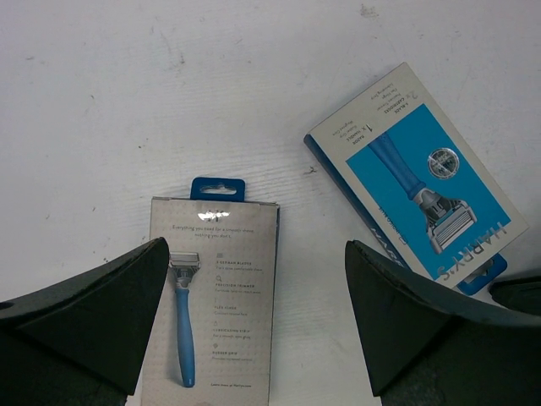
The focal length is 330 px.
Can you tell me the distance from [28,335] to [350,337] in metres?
0.309

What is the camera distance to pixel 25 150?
32.6 cm

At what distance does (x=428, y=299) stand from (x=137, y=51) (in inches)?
13.83

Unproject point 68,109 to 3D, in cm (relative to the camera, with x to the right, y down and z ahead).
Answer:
(-19.9, -9.7, 32.8)

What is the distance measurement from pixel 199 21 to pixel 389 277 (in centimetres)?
33.0

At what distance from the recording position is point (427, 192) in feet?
0.971

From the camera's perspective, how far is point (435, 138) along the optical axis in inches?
11.68

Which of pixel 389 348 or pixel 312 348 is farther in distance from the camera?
pixel 312 348

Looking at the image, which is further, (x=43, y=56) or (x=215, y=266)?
(x=43, y=56)

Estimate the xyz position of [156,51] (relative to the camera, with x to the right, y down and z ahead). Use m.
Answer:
(-0.112, -0.156, 0.331)

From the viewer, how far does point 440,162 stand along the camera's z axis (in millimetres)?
297

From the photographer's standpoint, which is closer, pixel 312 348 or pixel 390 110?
pixel 390 110

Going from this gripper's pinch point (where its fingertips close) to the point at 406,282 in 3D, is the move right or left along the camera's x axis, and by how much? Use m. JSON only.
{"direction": "right", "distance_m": 0.044}

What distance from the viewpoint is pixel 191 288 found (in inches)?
11.43

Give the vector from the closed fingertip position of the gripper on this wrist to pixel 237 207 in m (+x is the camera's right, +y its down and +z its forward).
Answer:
(-0.022, -0.016, 0.143)

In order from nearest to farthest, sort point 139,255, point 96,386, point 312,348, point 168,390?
1. point 96,386
2. point 139,255
3. point 168,390
4. point 312,348

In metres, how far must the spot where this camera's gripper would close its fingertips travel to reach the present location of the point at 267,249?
0.144

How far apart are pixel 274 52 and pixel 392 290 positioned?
299 mm

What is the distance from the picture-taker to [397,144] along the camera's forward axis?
296 millimetres

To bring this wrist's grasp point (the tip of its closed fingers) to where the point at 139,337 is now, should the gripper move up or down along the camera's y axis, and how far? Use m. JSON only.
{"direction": "down", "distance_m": 0.029}

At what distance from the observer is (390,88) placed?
297 mm

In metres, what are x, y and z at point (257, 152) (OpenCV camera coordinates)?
(-0.011, -0.053, 0.329)

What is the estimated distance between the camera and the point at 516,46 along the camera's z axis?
1.100 feet

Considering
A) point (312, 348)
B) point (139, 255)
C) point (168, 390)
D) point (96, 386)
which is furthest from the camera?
point (312, 348)

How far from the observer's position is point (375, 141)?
0.296m

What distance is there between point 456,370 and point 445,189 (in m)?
0.268

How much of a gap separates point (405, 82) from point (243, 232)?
0.198m
